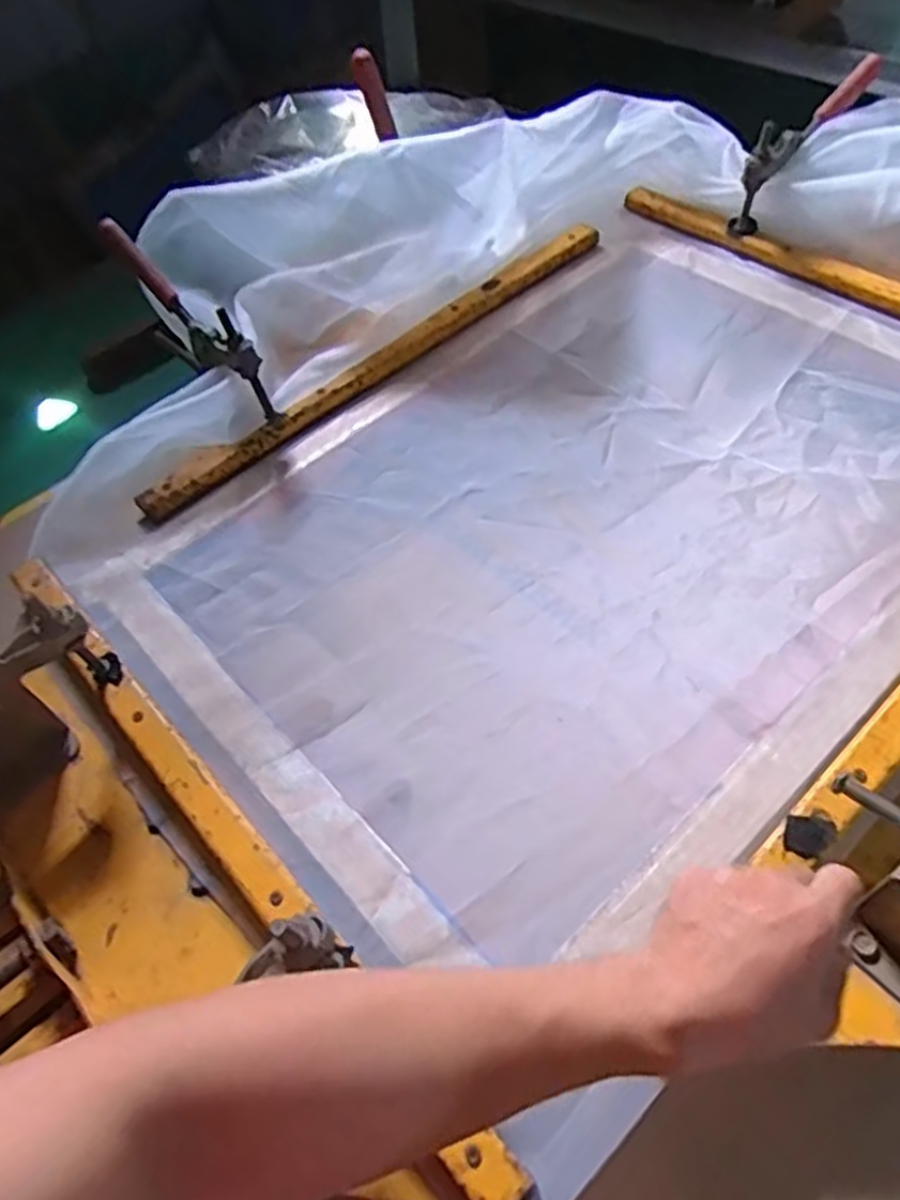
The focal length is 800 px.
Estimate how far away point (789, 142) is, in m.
0.863
